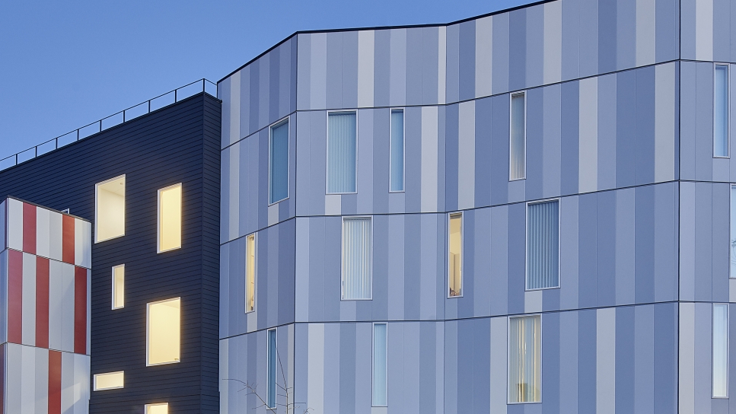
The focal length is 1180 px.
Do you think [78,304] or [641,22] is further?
[78,304]

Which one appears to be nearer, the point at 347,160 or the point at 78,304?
the point at 347,160

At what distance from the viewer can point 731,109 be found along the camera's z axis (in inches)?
1193

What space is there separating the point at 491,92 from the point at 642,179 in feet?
16.6

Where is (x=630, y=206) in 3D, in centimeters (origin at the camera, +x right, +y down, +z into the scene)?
(675, -1, 3055)

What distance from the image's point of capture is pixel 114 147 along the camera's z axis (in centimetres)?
4134

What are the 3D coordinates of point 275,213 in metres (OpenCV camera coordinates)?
(-2.78, 0.19, 35.15)

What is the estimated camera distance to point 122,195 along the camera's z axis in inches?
1660

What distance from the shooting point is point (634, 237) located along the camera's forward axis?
3040 centimetres

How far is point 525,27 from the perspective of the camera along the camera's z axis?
32638 mm

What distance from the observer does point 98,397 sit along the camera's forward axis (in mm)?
40542

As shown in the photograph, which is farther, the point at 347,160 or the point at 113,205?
the point at 113,205

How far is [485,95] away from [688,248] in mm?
7098

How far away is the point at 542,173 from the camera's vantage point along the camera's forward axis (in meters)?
31.9

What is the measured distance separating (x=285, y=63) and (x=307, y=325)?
26.0 ft

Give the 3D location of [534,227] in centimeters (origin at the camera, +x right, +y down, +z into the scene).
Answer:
(452, 57, 3217)

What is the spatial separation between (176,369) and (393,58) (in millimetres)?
12234

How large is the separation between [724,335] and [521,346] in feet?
17.3

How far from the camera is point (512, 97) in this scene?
32.7 metres

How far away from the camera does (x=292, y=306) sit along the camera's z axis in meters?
33.9

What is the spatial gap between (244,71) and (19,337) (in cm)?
1158
